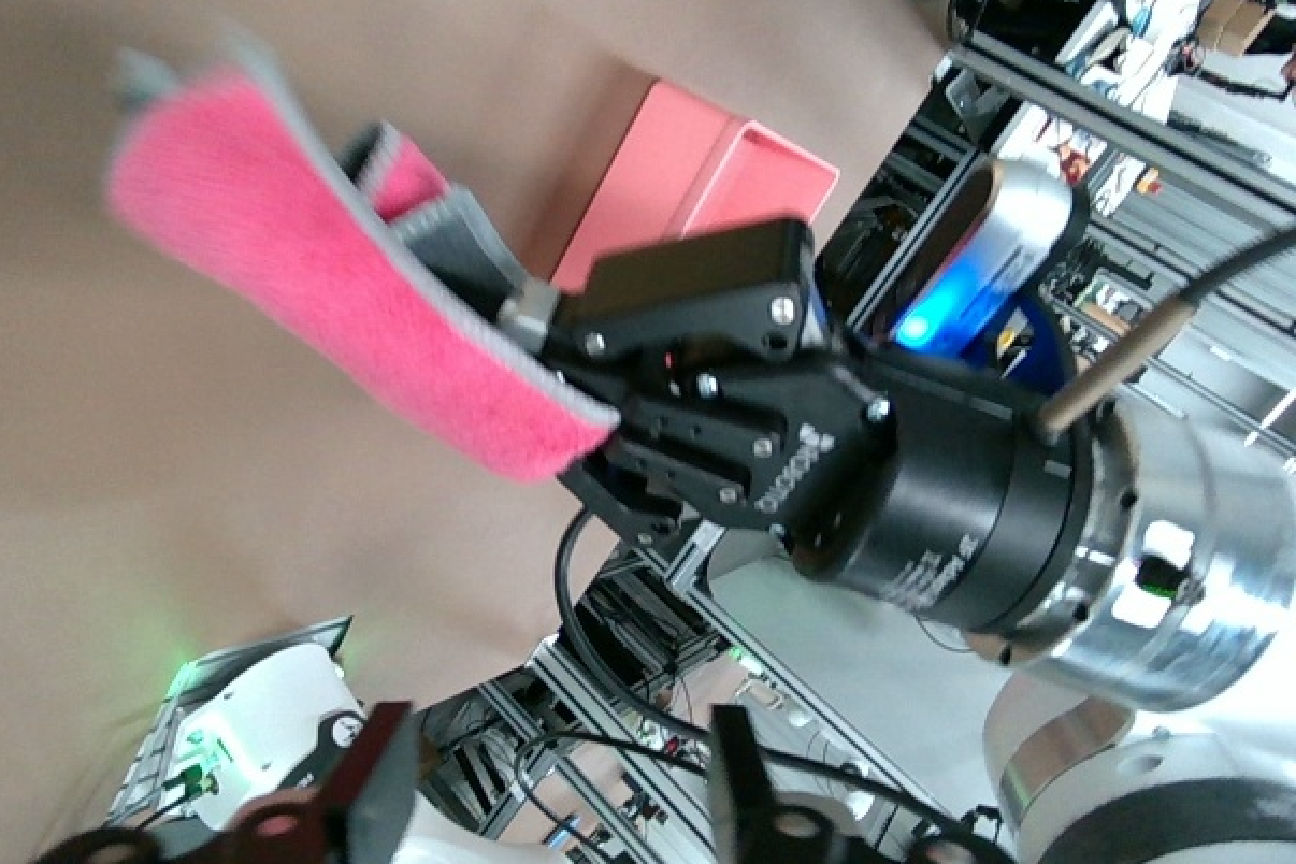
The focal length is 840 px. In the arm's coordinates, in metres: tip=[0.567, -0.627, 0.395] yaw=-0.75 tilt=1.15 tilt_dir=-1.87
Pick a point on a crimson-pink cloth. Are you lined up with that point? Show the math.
Crimson-pink cloth: at (224, 177)
Going straight down, the gripper lands: left of the image
Error right in the image ≈ 0.031 m
Error up in the image ≈ 0.026 m
Image right, in the arm's axes = (cos(yaw), sin(yaw)) = (cos(-0.75), sin(-0.75)) = (0.732, -0.682)
Image up, in the arm's axes = (-sin(yaw), cos(yaw)) = (0.682, 0.732)
Move = error right * image right + error up * image up = 0.031 * (0.732, -0.682) + 0.026 * (0.682, 0.732) = (0.040, -0.002) m
New position = tip + move = (0.567, -0.627) + (0.040, -0.002) = (0.607, -0.629) m
Distance to move = sqrt(0.040^2 + (-0.002)^2) = 0.040 m
Lined up (within 0.02 m)? 0.040 >= 0.02, so no
